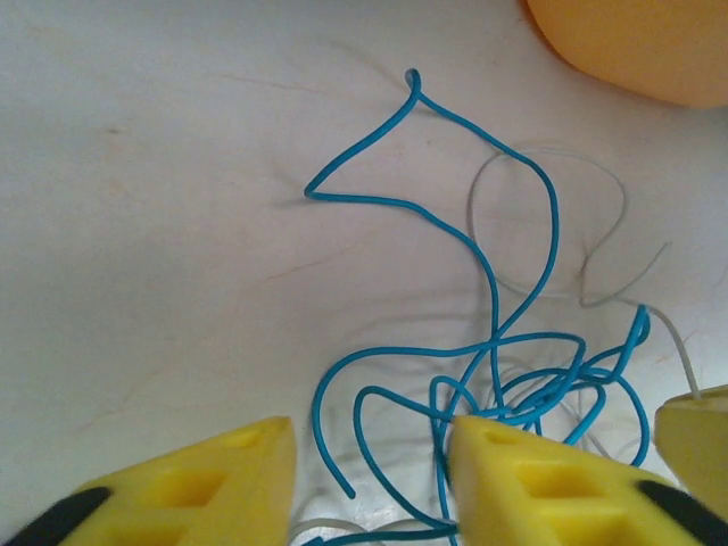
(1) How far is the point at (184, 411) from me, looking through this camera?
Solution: 9.7 centimetres
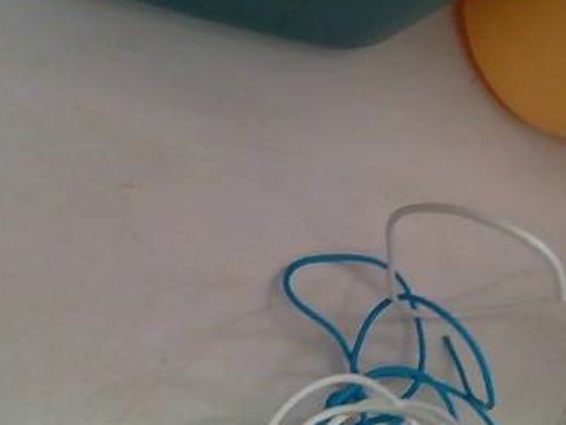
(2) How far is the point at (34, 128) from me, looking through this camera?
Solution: 15.3 centimetres
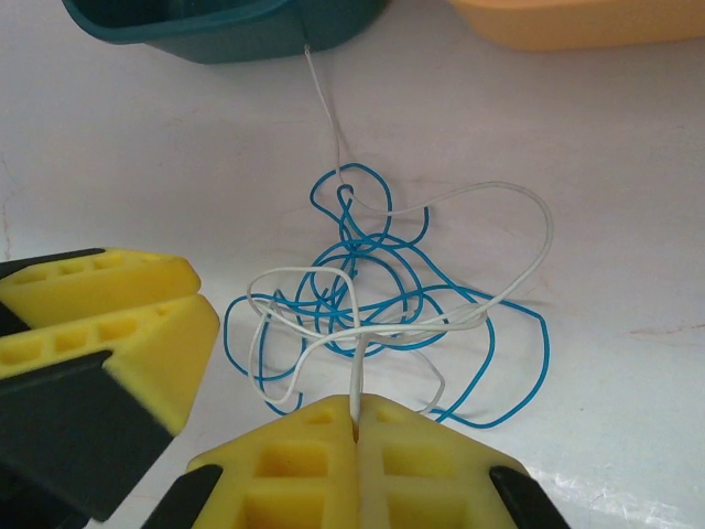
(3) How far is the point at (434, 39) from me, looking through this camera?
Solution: 19.4 centimetres
